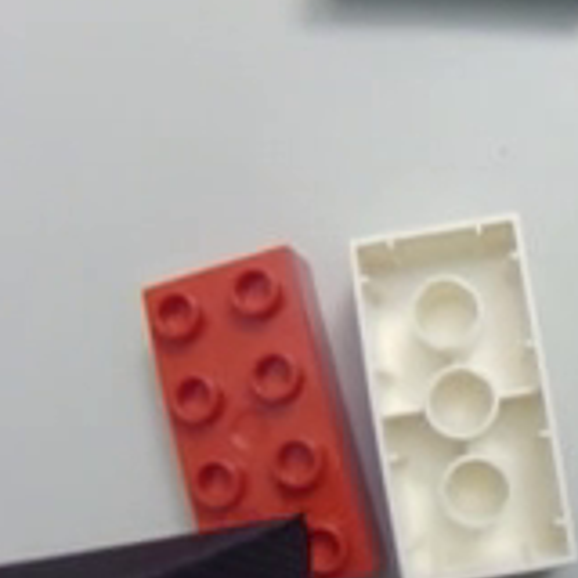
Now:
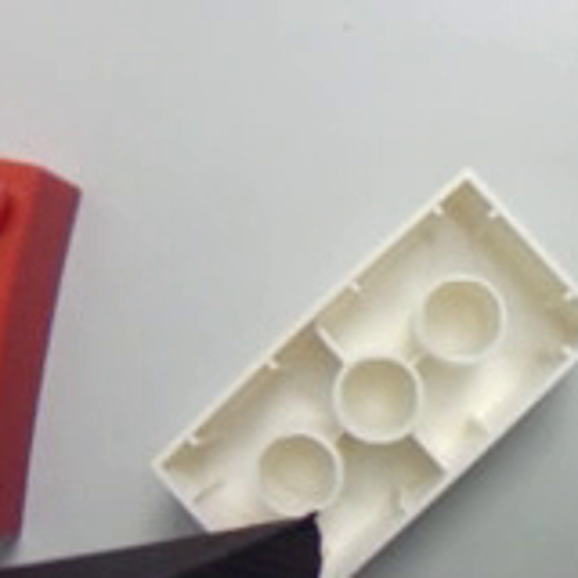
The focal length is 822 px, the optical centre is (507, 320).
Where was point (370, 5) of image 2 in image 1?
[523, 135]
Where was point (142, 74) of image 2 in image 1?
[327, 185]
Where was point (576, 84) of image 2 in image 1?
out of view
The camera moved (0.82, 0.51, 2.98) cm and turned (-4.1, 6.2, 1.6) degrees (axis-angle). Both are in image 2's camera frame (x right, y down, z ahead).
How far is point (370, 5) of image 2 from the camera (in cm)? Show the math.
Same point in image 1: (523, 135)
Lens distortion: too large to triangulate
Estimated depth ≈ 13.8 cm
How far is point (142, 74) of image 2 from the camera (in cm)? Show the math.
Same point in image 1: (327, 185)
Lens distortion: too large to triangulate
Estimated depth ≈ 13.2 cm
